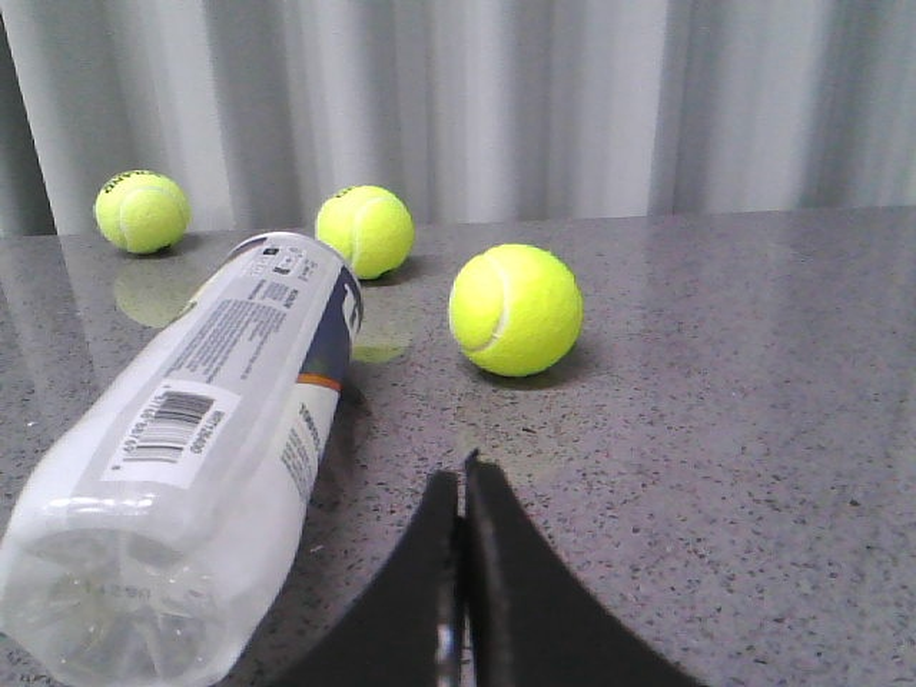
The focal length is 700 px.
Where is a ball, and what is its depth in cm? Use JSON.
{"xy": [515, 309], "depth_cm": 32.8}
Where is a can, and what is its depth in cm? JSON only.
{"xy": [202, 445], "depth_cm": 18.7}
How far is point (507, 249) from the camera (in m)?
0.35
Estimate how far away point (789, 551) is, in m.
0.24
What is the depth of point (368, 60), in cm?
60.3
